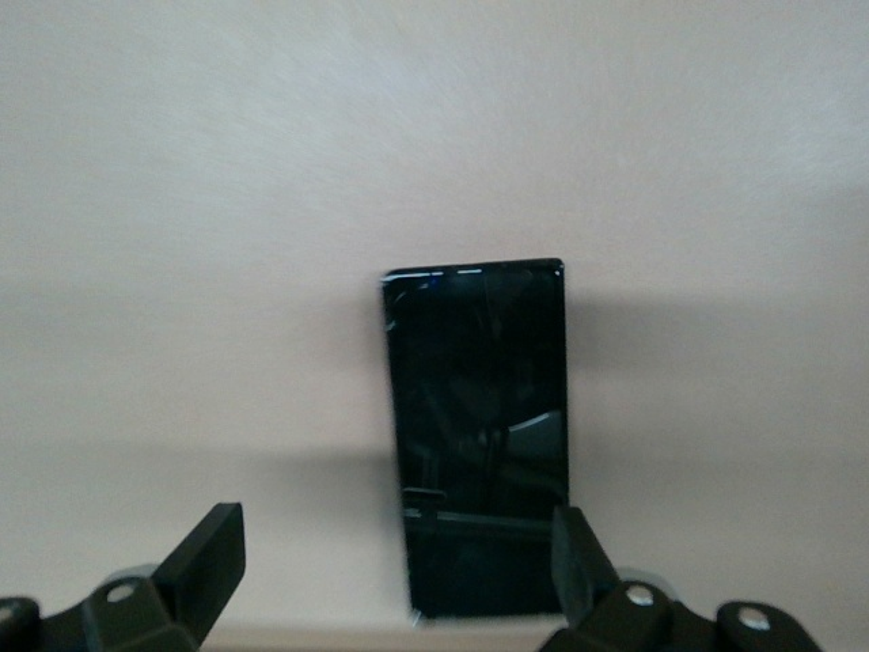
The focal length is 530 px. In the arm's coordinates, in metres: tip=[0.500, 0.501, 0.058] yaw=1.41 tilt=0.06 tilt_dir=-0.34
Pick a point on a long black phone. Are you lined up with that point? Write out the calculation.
Long black phone: at (479, 442)
Spot straight below the gripper: (411, 451)
Gap right in the image ≈ 0.029 m
Gap up in the image ≈ 0.005 m
Image right, in the arm's axes = (cos(yaw), sin(yaw)) = (cos(1.41), sin(1.41)) = (0.160, 0.987)
Image up, in the arm's axes = (-sin(yaw), cos(yaw)) = (-0.987, 0.160)
Move = gap right * image right + gap up * image up = 0.029 * (0.160, 0.987) + 0.005 * (-0.987, 0.160) = (0.000, 0.029) m
New position = tip + move = (0.500, 0.501) + (0.000, 0.029) = (0.500, 0.530) m
Distance to move = sqrt(0.000^2 + 0.029^2) = 0.029 m
Lined up (within 0.02 m)? 0.029 >= 0.02, so no
